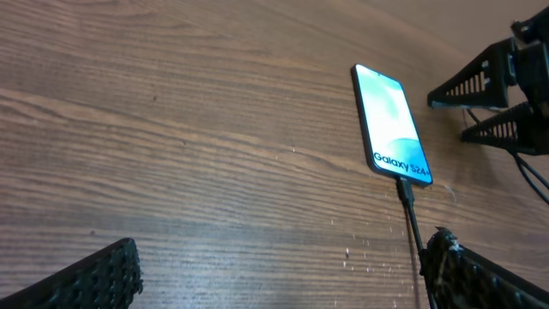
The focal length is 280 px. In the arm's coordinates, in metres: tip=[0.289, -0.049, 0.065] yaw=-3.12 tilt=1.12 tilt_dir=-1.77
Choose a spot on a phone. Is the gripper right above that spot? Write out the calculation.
Phone: at (395, 154)
Where the gripper would land: (215, 290)
Offset right in the picture ≈ 0.164 m
Offset up in the picture ≈ 0.133 m
Picture right, in the arm's axes = (cos(yaw), sin(yaw)) = (cos(-3.12), sin(-3.12)) = (-1.000, -0.022)
Picture up, in the arm's axes = (-sin(yaw), cos(yaw)) = (0.022, -1.000)
Move = offset right × picture right + offset up × picture up = 0.164 × (-1.000, -0.022) + 0.133 × (0.022, -1.000) = (-0.161, -0.137) m
Target = tip + move = (0.289, -0.049) + (-0.161, -0.137) = (0.128, -0.186) m
Length of the move = √((-0.161)² + (-0.137)²) = 0.211 m
Lined up (within 0.02 m)? 0.211 ≥ 0.02, so no
